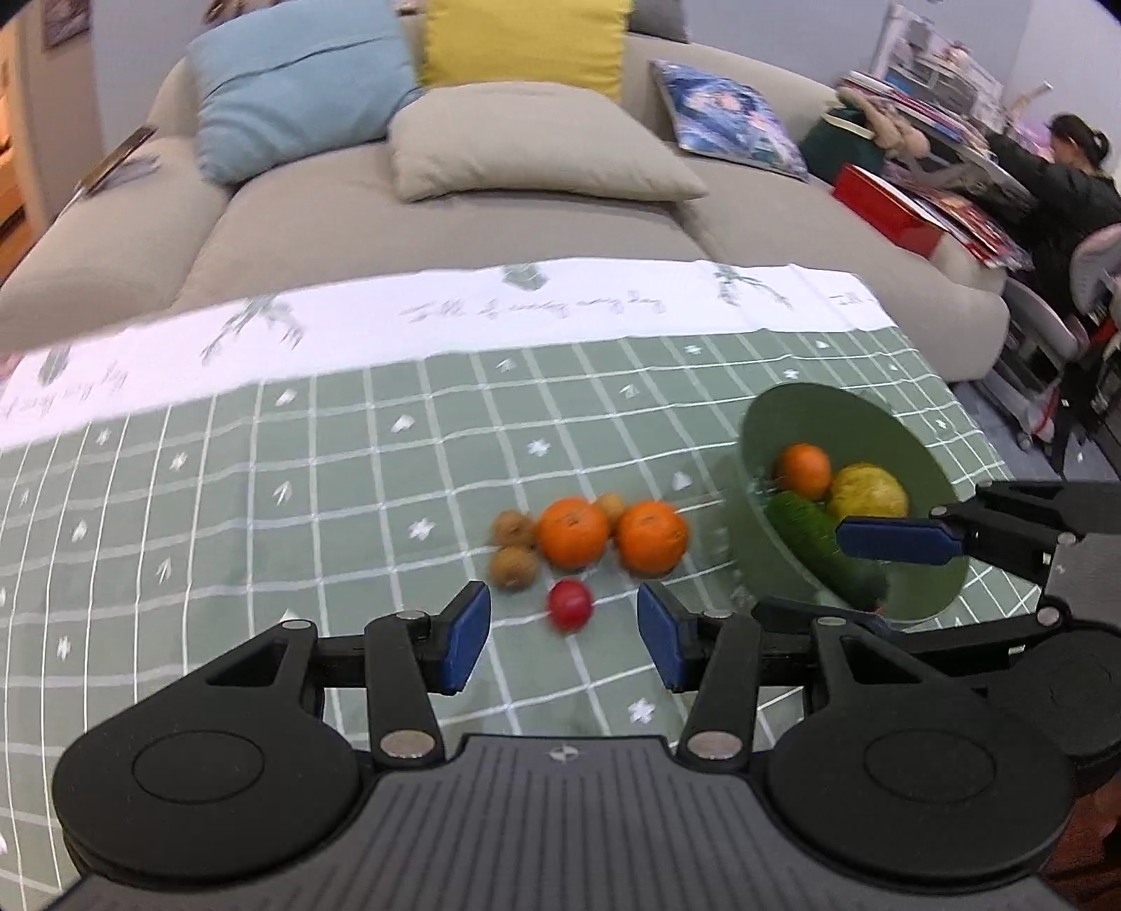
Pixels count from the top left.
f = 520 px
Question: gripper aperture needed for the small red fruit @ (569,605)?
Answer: The small red fruit @ (569,605): about 1.1 inches.

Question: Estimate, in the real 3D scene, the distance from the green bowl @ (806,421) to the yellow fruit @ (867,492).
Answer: roughly 2.9 inches

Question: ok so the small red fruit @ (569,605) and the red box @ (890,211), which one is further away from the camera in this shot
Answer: the red box

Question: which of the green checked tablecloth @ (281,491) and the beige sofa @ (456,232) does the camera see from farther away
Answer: The beige sofa is the farther one.

